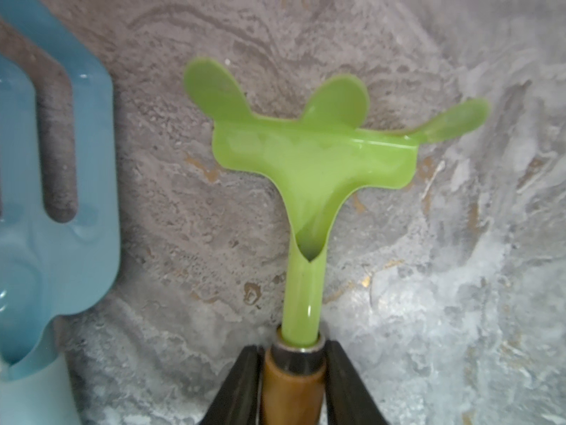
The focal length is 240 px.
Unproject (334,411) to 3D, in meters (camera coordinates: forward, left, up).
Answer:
(0.065, -0.015, -0.052)

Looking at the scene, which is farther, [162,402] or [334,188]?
[162,402]

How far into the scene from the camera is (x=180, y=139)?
0.279 feet

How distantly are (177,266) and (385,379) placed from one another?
0.10 m

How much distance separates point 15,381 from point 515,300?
0.18 m

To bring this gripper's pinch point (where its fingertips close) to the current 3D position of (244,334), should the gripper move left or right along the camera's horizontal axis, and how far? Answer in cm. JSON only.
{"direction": "left", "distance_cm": 1.9}

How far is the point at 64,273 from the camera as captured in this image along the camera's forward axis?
0.08 m

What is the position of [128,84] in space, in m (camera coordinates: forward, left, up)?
(0.083, 0.052, 0.040)

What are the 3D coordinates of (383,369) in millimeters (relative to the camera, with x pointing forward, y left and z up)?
(96, -42, -61)

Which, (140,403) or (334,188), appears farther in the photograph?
(140,403)

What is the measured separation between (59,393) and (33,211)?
0.06 m

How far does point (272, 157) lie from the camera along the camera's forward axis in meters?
0.08

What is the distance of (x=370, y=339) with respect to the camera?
9.5 cm

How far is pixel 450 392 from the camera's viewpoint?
0.10 m

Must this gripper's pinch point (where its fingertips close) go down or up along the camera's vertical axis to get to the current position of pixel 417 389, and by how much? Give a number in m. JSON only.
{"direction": "down", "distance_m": 0.018}

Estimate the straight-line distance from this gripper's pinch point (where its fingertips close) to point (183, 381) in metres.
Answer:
0.05

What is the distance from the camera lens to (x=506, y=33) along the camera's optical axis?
80 mm

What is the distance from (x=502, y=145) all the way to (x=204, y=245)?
11.5 centimetres

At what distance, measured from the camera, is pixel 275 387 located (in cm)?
7.4

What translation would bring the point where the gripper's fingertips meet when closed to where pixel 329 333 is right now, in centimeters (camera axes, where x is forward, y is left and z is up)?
(0.0, -1.5, 0.7)

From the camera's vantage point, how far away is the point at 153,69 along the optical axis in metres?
0.08

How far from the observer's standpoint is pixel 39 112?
3.34 inches

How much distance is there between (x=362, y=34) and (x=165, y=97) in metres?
0.07

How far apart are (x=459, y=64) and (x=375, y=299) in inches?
3.35
